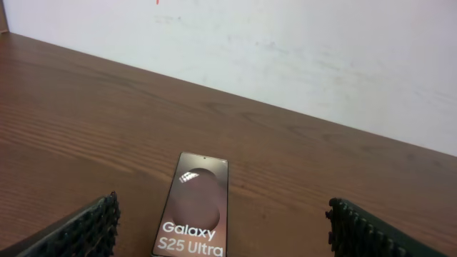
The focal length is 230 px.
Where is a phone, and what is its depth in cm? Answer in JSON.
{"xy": [191, 236], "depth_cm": 24.6}
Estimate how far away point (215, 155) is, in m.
0.39
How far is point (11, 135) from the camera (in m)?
0.30
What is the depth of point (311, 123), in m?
0.60
